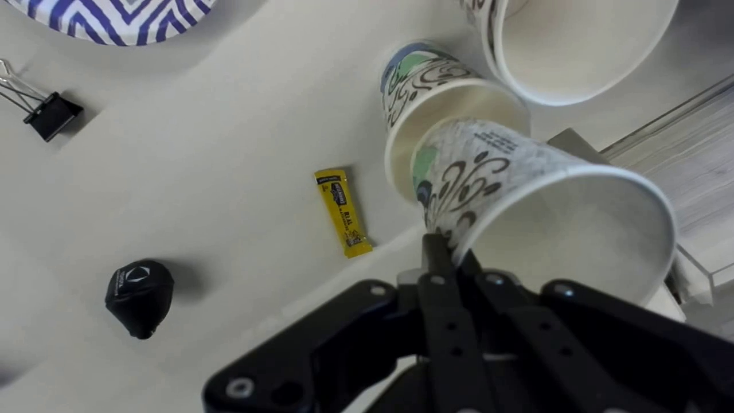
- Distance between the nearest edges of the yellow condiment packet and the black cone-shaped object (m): 0.158 m
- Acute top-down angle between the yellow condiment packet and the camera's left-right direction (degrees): 75°
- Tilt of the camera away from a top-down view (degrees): 39°
